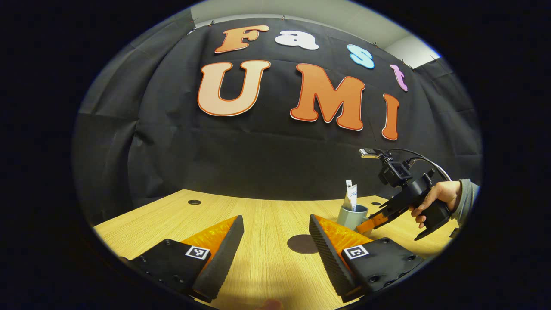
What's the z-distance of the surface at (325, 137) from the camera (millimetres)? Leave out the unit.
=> 586
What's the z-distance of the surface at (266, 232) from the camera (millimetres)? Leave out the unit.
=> 353
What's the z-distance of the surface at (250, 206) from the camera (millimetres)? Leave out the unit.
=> 535
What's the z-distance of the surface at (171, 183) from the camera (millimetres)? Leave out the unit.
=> 530
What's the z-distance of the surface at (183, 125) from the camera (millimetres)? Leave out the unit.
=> 511
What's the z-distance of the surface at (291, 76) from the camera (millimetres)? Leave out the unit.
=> 511
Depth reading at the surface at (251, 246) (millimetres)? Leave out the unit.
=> 273
